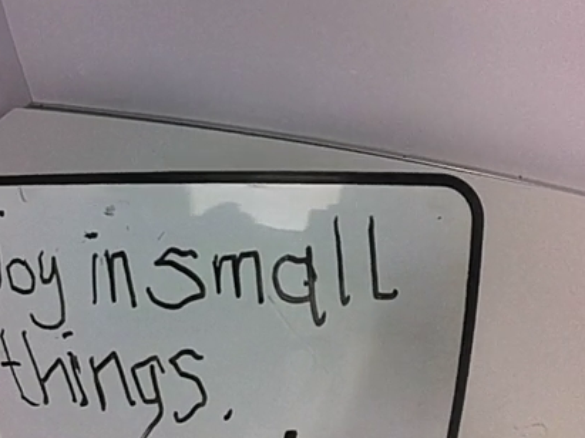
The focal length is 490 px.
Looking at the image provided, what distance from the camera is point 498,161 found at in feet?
1.878

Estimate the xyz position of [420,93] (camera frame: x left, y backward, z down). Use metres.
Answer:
(-0.154, -0.560, -0.149)

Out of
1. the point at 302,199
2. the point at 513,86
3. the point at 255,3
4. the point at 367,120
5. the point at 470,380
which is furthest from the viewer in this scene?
the point at 367,120

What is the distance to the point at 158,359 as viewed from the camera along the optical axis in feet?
0.785

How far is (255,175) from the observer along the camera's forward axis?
0.214m

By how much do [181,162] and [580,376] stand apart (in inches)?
19.69

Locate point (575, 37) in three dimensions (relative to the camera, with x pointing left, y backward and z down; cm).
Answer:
(-30.6, -44.4, -19.2)

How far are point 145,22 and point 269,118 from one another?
22.6 cm

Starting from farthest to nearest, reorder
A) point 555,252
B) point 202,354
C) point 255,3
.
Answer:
point 255,3 > point 555,252 > point 202,354

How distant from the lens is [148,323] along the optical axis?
23.5cm

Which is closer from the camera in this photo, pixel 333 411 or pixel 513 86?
pixel 333 411

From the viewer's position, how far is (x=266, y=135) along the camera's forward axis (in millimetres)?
668

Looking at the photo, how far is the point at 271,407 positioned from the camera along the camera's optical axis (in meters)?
0.241

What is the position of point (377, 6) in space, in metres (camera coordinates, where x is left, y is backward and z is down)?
(-0.099, -0.512, -0.238)

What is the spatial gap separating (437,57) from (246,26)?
239mm

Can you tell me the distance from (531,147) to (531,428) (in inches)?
13.58

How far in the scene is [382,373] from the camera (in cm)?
23.1

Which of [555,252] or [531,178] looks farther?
[531,178]

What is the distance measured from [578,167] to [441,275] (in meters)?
0.432

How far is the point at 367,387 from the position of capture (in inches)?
9.20

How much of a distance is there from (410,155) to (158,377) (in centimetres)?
46.5

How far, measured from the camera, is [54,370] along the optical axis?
0.812ft

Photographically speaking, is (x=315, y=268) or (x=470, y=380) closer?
(x=315, y=268)
